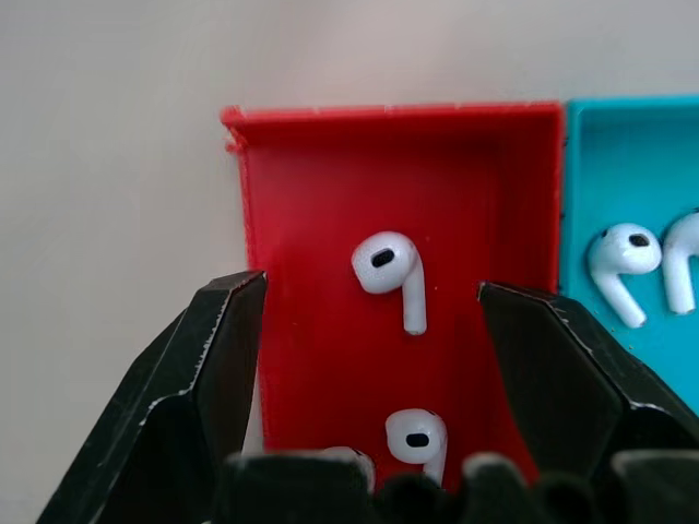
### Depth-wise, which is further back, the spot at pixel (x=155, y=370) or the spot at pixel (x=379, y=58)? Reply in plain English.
That's the spot at pixel (x=379, y=58).

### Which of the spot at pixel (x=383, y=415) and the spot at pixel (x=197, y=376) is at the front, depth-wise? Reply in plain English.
The spot at pixel (x=197, y=376) is nearer the lens.

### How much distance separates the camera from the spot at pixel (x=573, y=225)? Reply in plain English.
It's 9.5 cm away.

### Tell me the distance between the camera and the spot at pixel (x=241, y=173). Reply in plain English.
Roughly 11.1 cm.

